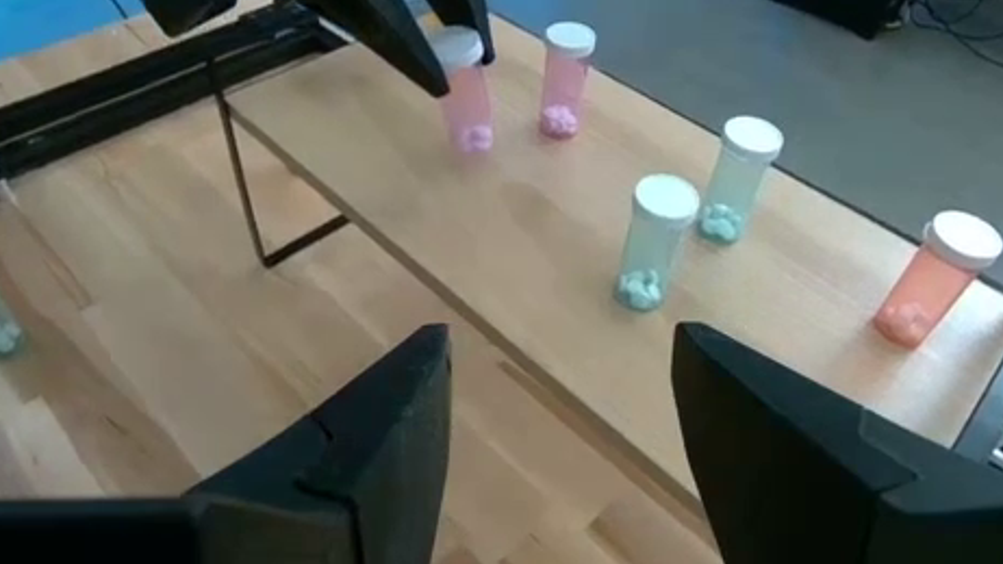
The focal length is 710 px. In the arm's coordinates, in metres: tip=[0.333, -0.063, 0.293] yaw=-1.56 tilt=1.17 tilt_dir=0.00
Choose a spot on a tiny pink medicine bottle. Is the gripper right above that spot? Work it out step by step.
Tiny pink medicine bottle: at (962, 244)
Spot straight below the gripper: below the image
Offset right in the image ≈ 0.171 m
Offset up in the image ≈ 0.131 m
Image right, in the arm's axes = (cos(yaw), sin(yaw)) = (cos(-1.56), sin(-1.56)) = (0.011, -1.000)
Image up, in the arm's axes = (-sin(yaw), cos(yaw)) = (1.000, 0.011)
Move = offset right × image right + offset up × image up = 0.171 × (0.011, -1.000) + 0.131 × (1.000, 0.011) = (0.133, -0.170) m
New position = tip + move = (0.333, -0.063) + (0.133, -0.170) = (0.466, -0.233) m
Distance to move = √(0.133² + (-0.170)²) = 0.216 m
Lined up (within 0.02 m)? 0.216 ≥ 0.02, so no
